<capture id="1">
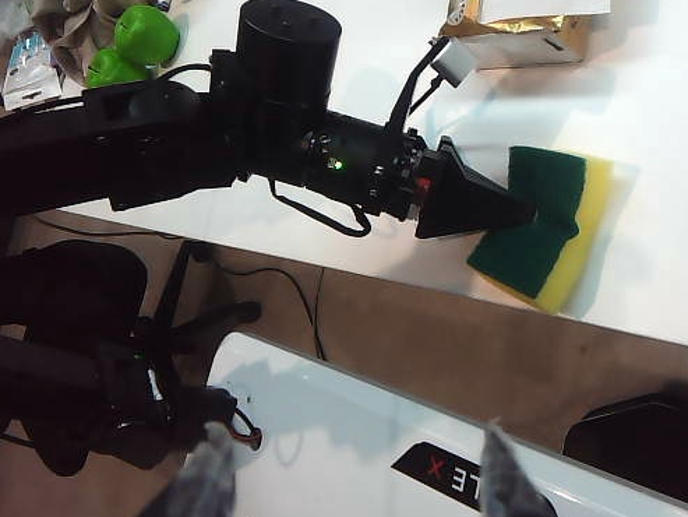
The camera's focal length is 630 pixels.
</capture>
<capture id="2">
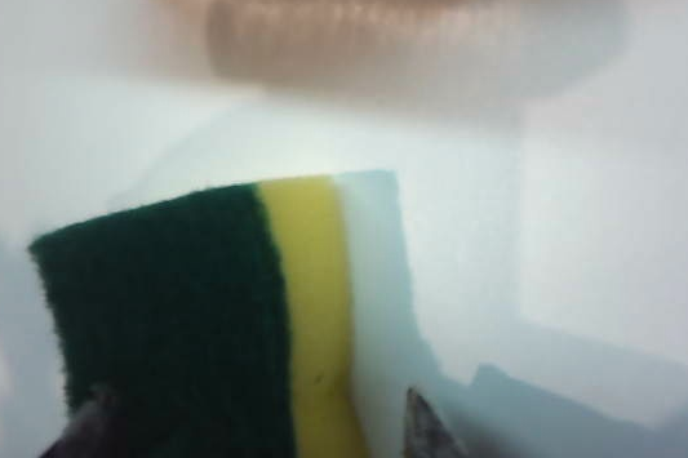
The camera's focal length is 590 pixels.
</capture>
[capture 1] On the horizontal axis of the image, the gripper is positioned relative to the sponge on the left.
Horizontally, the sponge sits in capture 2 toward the left.
